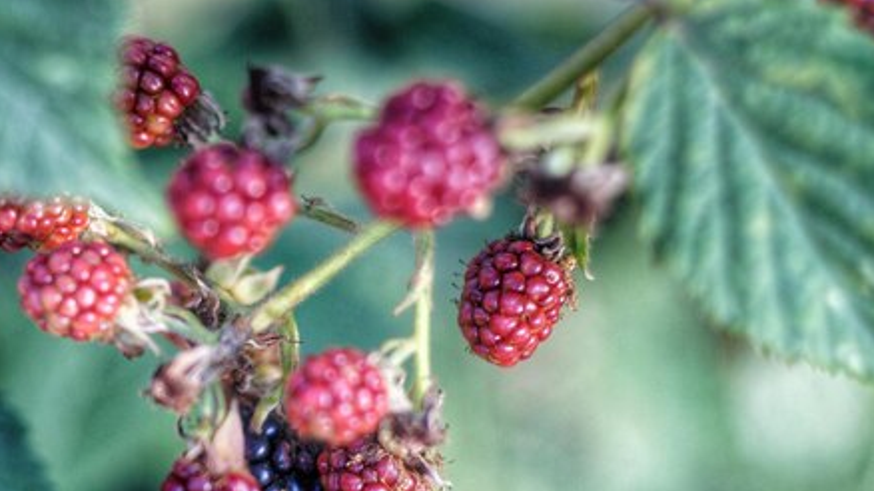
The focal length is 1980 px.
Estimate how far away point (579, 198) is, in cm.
20.2
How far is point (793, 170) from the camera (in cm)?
20.9
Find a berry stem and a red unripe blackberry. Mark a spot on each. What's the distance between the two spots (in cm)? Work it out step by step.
Berry stem: at (424, 314), depth ≈ 22.8 cm
Red unripe blackberry: at (428, 156), depth ≈ 20.1 cm
Offset in the image plane ≈ 1.6 cm
Depth offset = 22.8 − 20.1 = 2.7 cm
Straight-line distance = √(offset in the image plane² + depth offset²) = √(1.6² + 2.7²) = 3.1 cm
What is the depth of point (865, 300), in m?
0.206
